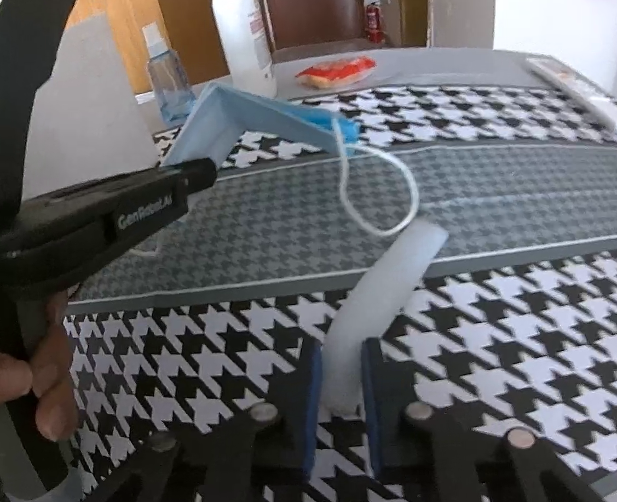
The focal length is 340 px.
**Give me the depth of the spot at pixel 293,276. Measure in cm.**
17.5 centimeters, roughly.

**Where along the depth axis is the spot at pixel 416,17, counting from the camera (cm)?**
207.4 centimeters or so.

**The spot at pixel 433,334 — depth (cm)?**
About 13.8 centimeters.

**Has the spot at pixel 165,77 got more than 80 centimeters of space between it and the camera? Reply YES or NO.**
NO

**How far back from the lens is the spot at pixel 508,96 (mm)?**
Roughly 282 millimeters.

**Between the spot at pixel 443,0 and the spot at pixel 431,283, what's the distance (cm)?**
Estimated: 187.8 centimeters.

